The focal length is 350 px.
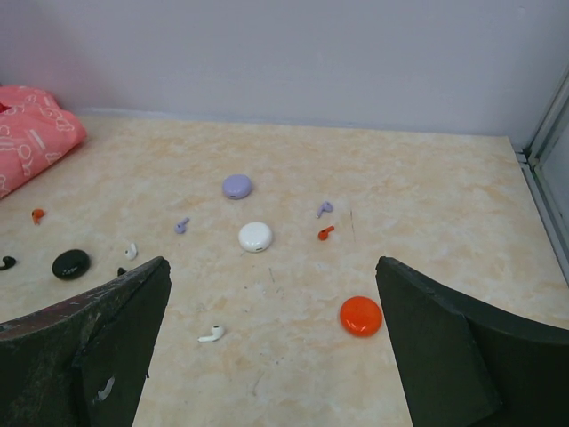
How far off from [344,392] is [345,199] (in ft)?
0.966

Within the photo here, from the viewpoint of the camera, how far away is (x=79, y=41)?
2.340 ft

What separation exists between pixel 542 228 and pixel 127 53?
0.809 metres

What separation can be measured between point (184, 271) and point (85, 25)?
558 mm

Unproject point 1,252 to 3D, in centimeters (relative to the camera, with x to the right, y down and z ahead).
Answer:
(-44.3, 5.6, 53.8)

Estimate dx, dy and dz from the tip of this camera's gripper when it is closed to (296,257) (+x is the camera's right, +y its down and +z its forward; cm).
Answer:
(2.1, 3.8, 34.3)

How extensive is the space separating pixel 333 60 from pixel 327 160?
0.181 meters

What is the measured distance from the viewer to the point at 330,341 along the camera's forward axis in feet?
1.328

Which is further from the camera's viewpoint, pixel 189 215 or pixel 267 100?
pixel 267 100

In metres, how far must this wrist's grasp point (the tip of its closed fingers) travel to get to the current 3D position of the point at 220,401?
0.288

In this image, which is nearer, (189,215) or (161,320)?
(161,320)

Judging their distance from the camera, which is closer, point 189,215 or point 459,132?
point 189,215

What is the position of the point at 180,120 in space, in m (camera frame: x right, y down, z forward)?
(-0.233, -0.214, 0.776)

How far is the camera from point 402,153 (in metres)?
0.638

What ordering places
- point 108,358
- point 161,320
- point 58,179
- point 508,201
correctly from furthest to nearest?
point 58,179 > point 508,201 > point 161,320 > point 108,358

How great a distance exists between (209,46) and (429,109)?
1.429 ft

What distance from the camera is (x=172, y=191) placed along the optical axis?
24.03 inches

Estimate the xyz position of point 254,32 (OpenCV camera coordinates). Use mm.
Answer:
(-53, -330, 622)

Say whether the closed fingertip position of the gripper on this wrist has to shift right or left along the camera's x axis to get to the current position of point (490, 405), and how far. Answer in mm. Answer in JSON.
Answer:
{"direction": "right", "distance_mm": 46}

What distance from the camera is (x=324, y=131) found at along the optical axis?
0.705 m

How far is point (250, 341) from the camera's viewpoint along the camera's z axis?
0.412 meters

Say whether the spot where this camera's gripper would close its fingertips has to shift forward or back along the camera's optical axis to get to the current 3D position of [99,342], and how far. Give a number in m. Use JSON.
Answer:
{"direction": "back", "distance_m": 0.059}

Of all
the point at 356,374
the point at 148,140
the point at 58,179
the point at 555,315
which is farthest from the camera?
the point at 148,140

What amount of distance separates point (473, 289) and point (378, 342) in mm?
146

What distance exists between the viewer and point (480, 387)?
0.244ft

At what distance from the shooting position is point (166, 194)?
1.987ft

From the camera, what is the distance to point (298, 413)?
0.355 metres
